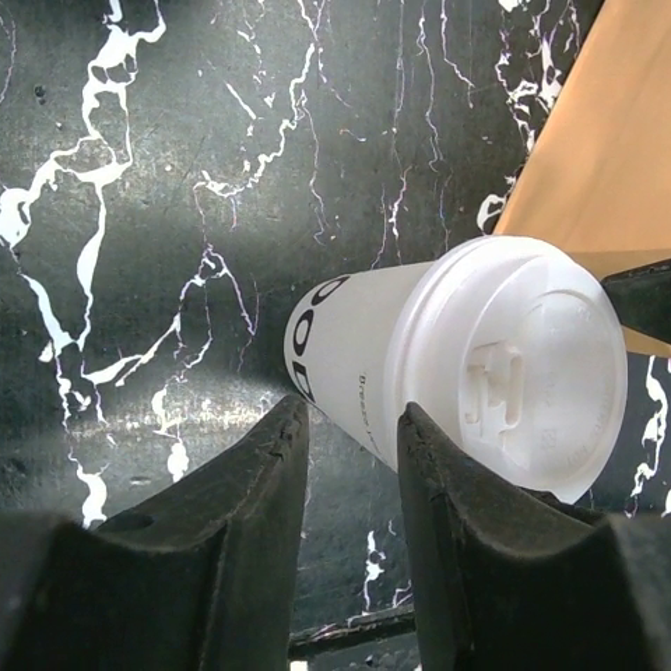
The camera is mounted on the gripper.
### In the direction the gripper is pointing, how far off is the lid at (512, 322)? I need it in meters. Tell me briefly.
Around 0.026m forward.

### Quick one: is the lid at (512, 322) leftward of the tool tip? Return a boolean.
false

